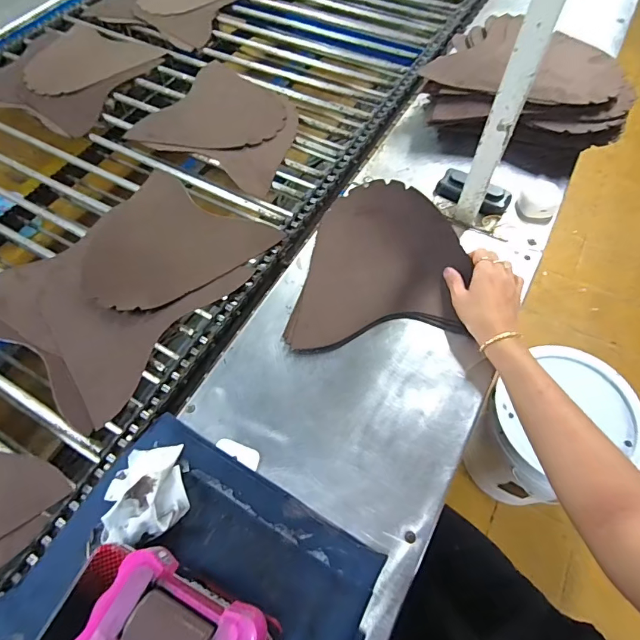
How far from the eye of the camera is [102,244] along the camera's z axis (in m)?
0.622

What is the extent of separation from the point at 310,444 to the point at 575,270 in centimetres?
138.5

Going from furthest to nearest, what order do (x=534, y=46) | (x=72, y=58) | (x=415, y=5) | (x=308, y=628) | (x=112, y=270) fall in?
1. (x=415, y=5)
2. (x=72, y=58)
3. (x=112, y=270)
4. (x=534, y=46)
5. (x=308, y=628)

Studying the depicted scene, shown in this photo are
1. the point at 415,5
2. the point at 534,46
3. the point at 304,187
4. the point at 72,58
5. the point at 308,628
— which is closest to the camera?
the point at 308,628

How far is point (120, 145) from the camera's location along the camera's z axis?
740 millimetres

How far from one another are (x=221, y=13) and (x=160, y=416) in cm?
94.9

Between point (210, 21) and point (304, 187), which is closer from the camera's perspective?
point (304, 187)

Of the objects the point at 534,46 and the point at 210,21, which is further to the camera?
the point at 210,21

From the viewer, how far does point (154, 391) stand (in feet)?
1.692

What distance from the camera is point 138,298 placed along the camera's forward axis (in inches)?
22.44

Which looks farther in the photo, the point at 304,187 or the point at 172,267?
the point at 304,187

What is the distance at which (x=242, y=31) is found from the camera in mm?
945

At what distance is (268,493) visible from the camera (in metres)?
0.436

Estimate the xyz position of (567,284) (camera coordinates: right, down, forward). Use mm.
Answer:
(809, -116, 1377)

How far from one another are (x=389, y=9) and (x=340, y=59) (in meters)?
0.281

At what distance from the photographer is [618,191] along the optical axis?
63.58 inches

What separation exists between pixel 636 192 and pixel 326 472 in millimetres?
1784

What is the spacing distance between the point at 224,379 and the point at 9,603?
281mm

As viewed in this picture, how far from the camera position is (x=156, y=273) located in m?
0.596

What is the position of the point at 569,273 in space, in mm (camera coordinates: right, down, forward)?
(871, -161, 1472)

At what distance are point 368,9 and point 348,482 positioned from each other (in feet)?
3.508

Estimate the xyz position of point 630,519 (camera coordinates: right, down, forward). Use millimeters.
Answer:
(256, 165, 348)

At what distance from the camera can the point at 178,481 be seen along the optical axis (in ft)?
1.410
